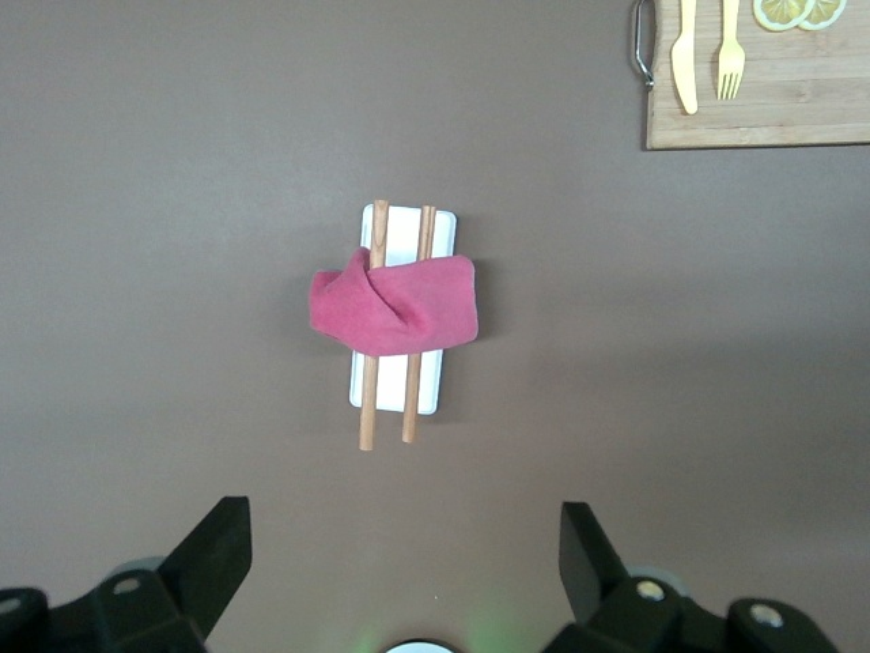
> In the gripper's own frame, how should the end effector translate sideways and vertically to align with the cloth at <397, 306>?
left by 2.8 cm, up by 5.7 cm
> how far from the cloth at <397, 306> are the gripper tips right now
33.2 cm
